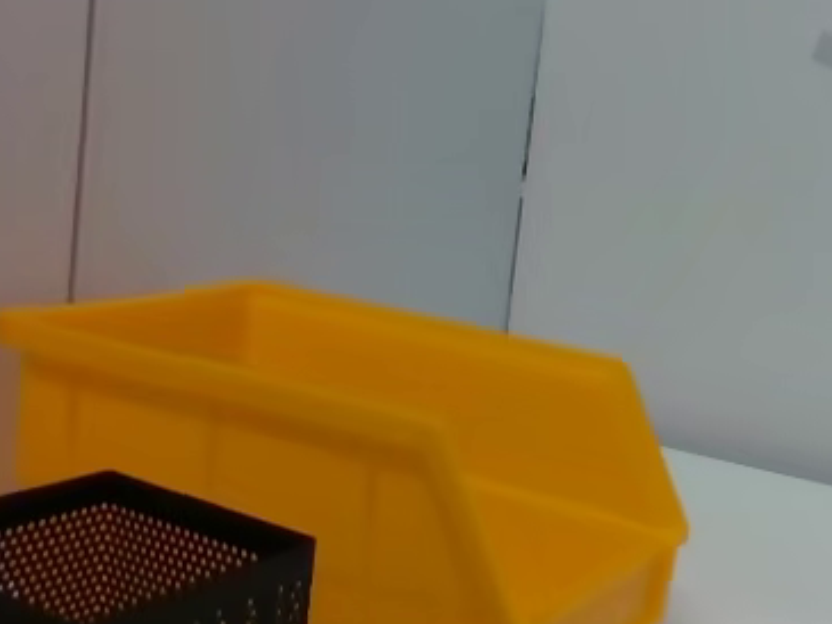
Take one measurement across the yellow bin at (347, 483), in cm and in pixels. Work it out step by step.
Actual span ≈ 24.1 cm
Opposite edges: (18, 453), (667, 599)
Span in pixels = √((667 − 18)² + (599 − 453)²) = 665 px
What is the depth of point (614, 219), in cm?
92.4
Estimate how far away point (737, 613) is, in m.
0.627
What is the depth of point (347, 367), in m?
0.587
